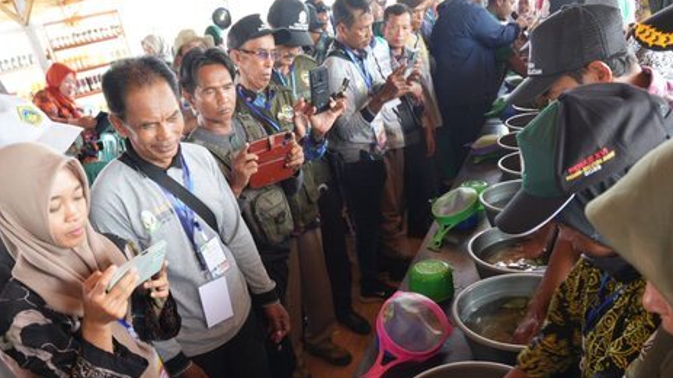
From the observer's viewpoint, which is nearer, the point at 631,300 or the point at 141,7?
the point at 631,300

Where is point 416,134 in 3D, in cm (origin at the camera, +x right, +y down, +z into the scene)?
(60, -40, 366)

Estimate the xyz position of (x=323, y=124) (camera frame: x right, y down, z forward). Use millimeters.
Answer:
(-70, -340, 2586)

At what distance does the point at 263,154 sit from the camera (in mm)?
2070

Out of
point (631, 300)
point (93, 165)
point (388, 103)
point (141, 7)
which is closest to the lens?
point (631, 300)

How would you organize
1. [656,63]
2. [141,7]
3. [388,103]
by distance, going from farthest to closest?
[141,7] → [388,103] → [656,63]

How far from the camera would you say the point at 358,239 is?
3375 millimetres

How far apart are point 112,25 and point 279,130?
12.1m

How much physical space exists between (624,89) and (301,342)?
7.00 feet

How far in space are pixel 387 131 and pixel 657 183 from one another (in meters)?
2.79

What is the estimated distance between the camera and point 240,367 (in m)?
1.83

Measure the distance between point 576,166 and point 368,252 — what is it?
8.10 feet

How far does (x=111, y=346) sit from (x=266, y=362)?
0.85m

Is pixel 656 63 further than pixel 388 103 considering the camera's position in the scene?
No

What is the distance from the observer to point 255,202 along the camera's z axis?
2.17 m

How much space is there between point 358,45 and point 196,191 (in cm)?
186

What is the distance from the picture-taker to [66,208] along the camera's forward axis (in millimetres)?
1264

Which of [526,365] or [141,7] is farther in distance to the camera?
[141,7]

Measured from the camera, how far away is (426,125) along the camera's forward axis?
387cm

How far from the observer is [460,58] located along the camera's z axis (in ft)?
13.5

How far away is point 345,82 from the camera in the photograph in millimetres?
2963

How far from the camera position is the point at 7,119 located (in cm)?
177

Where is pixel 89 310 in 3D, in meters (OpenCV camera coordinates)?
(-0.59, 0.29, 1.14)
